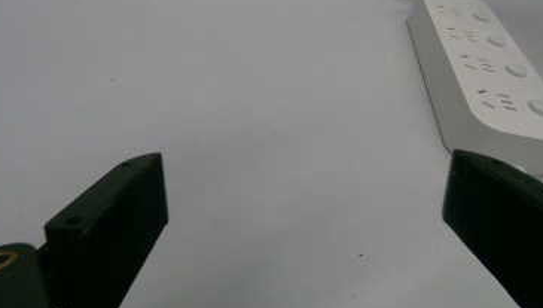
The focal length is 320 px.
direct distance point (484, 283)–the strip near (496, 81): 13.8 cm
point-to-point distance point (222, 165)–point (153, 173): 9.2 cm
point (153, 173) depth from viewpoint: 8.9 cm
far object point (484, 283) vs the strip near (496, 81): the strip near (496, 81)
